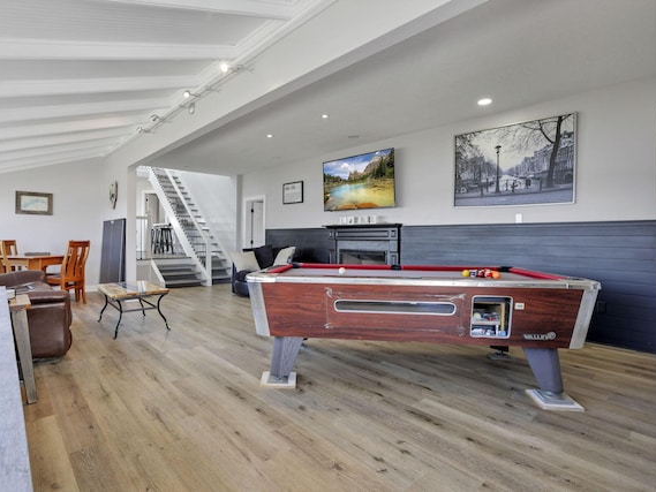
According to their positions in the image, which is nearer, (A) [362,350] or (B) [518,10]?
(B) [518,10]

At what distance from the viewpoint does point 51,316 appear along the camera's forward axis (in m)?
2.86

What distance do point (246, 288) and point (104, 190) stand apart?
4043 millimetres

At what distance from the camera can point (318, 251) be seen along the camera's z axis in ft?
22.3

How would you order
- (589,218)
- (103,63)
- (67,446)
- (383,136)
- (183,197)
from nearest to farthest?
(67,446), (103,63), (589,218), (383,136), (183,197)

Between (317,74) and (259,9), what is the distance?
0.59 metres

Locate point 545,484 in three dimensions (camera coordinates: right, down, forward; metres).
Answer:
(0.98, 1.07, 1.65)

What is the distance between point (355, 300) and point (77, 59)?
112 inches

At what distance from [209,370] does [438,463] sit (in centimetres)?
186

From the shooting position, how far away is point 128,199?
6116mm

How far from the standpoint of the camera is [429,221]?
519cm

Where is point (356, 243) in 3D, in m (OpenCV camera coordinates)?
(0.47, -0.04, 5.91)

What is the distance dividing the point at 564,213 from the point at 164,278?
7.02 m

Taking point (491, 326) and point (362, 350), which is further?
point (362, 350)

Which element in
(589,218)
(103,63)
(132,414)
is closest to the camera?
(132,414)

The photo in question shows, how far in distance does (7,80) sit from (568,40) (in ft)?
15.6

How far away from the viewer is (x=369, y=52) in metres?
2.47

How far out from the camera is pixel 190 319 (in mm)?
4527

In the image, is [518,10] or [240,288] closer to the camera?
[518,10]

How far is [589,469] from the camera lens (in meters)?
1.77

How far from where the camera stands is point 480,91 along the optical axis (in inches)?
149

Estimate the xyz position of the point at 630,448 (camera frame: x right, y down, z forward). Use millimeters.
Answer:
(1575, 1062, 1939)

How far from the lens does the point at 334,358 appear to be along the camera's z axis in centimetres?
322
